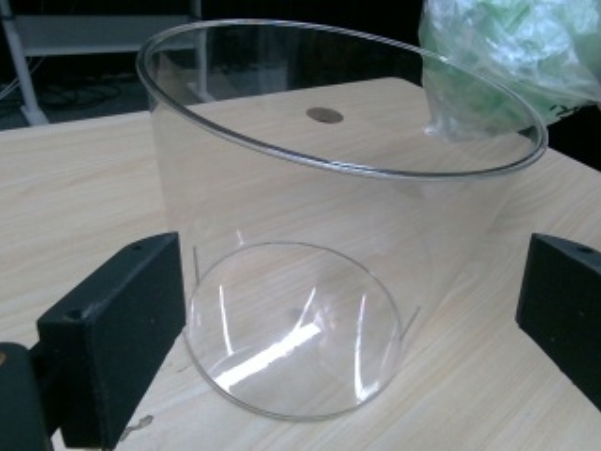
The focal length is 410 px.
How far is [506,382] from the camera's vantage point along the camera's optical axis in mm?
247

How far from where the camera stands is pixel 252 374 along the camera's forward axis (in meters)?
0.188

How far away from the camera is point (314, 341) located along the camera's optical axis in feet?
0.531

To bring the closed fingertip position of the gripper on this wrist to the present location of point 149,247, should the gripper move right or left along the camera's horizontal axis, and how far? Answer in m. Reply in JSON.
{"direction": "left", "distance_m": 0.047}

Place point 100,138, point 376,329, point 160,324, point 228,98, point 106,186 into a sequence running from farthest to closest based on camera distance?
point 100,138, point 106,186, point 228,98, point 376,329, point 160,324

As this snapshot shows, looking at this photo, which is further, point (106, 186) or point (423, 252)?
point (106, 186)

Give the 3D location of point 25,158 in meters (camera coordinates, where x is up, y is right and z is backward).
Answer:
(0.059, -0.243, -0.367)

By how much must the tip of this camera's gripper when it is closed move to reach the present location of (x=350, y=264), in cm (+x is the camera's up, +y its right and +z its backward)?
(-0.5, 0.2, -1.7)

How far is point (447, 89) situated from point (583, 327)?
15.8cm

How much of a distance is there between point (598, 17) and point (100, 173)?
0.371 metres

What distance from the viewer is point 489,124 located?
18.2 centimetres

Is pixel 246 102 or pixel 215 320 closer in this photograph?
pixel 215 320

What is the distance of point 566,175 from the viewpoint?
489 mm

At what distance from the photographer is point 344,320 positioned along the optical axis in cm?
15.3

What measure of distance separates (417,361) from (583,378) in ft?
0.590

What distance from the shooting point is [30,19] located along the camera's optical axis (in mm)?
1577

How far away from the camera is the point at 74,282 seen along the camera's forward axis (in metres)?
0.265

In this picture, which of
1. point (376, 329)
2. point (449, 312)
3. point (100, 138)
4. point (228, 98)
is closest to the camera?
point (376, 329)

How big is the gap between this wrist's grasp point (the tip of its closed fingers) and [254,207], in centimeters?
3.2

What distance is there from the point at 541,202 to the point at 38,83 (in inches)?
91.45

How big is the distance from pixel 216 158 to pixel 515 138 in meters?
0.121

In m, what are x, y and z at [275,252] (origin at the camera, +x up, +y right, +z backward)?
(-0.009, -0.008, -0.131)

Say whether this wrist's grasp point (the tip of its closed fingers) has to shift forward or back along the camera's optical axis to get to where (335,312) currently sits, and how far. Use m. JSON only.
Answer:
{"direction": "forward", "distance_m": 0.036}

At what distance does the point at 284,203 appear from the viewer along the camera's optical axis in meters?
0.117

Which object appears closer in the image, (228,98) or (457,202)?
(457,202)

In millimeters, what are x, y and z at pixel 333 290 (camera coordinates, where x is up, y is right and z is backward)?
(-22, 11, -140)

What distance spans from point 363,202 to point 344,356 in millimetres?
86
